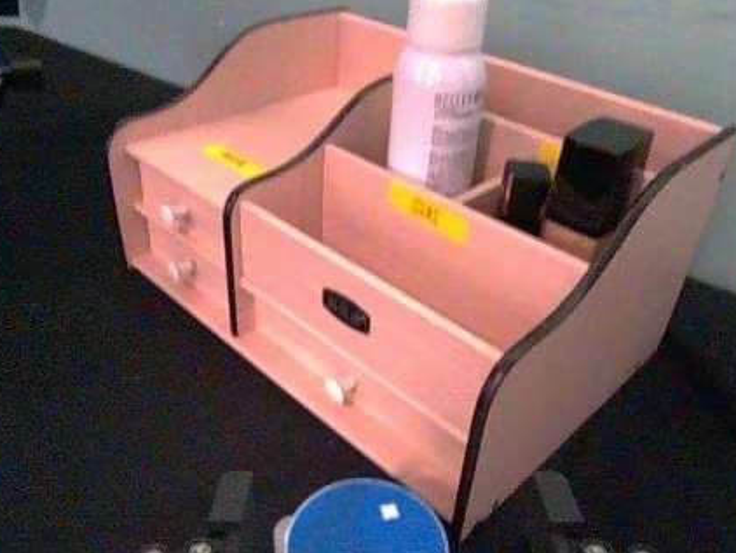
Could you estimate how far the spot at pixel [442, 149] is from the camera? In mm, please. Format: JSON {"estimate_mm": 328}
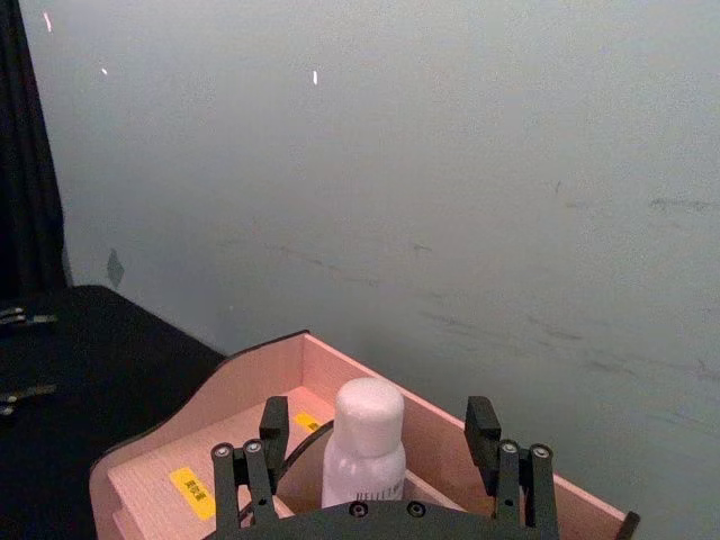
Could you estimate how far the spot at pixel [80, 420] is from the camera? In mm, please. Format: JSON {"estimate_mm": 475}
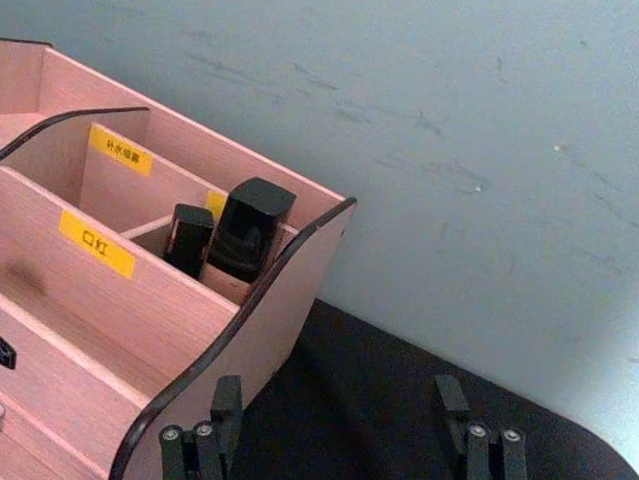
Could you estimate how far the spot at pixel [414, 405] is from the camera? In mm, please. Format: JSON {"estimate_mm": 360}
